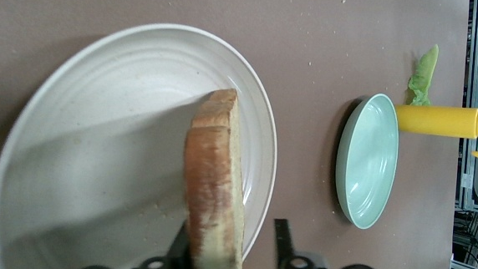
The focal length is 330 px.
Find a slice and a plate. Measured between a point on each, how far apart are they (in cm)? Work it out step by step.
Slice: pixel (212, 157), depth: about 10.8 cm
Plate: pixel (366, 160), depth: about 51.0 cm
Difference in the image plane: about 19.7 cm
Depth difference = 51.0 - 10.8 = 40.2 cm
Distance = sqrt(difference in the image plane^2 + depth difference^2) = sqrt(19.7^2 + 40.2^2) = 44.8 cm
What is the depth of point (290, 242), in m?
0.14
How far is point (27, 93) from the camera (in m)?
0.17
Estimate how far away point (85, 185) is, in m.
0.18
